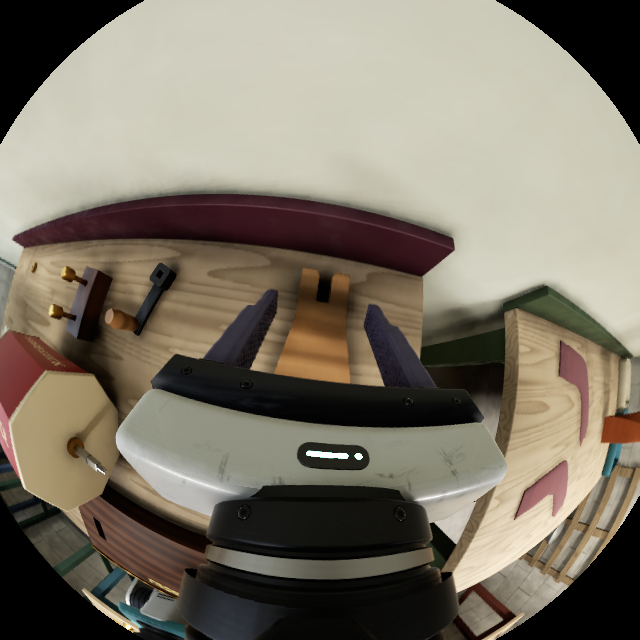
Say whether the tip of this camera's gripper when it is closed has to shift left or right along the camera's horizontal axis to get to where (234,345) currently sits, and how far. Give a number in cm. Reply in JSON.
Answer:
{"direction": "left", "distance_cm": 4.6}

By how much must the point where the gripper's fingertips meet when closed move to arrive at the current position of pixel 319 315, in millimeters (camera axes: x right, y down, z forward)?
(-3, 7, 5)

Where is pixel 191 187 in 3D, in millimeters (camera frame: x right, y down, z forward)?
(-133, -137, 172)

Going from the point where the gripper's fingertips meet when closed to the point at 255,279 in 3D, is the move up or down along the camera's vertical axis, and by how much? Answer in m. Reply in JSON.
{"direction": "up", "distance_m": 0.034}

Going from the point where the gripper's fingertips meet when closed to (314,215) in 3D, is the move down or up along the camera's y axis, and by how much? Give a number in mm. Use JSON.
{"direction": "up", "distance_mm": 83}

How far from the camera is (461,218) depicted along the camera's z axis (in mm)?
163

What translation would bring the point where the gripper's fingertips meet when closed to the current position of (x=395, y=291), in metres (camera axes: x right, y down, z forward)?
(0.086, -0.022, 0.037)

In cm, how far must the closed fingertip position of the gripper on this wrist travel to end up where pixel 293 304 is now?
3.9

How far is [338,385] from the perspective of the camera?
78 mm

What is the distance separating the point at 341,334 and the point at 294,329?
45 mm

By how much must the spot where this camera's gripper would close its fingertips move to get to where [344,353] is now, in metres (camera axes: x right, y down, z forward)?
(0.021, 0.043, -0.001)

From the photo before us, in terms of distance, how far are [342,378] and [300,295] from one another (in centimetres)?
9.0

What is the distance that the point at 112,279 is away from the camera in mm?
219

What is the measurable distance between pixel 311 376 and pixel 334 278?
0.10m

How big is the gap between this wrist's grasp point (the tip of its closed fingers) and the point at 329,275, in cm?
5.2

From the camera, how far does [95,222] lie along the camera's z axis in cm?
18.2

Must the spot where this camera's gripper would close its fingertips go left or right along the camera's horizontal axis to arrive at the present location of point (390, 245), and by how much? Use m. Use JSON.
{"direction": "right", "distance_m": 0.070}

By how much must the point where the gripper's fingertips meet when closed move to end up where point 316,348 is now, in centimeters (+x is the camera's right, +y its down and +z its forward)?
(-0.5, 3.8, -0.2)

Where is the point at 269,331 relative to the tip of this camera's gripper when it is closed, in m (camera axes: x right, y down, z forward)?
(-0.054, 0.023, 0.016)

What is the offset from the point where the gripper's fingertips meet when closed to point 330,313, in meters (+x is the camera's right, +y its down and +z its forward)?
(0.008, 0.005, 0.007)
